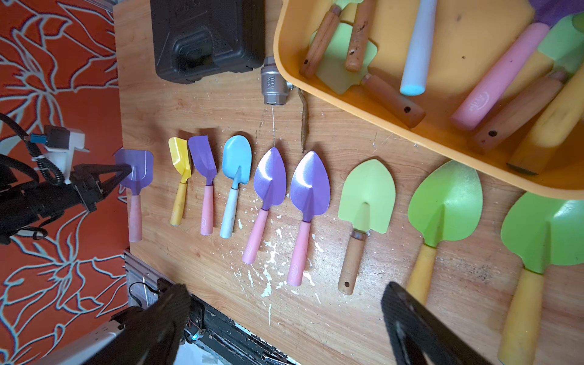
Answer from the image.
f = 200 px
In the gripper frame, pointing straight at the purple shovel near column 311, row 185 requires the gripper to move down.
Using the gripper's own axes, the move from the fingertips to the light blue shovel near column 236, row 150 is 10.2 cm to the left, 4.7 cm down and 32.3 cm forward.
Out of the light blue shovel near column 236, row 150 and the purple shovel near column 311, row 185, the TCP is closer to the purple shovel.
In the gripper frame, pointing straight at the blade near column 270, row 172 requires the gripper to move down.
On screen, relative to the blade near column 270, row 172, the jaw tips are lower.
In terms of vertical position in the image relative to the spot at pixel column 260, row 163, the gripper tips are further down.
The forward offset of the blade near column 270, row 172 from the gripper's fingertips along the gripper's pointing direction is 27.3 cm.
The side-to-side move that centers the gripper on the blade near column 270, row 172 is 3.0 cm to the left.
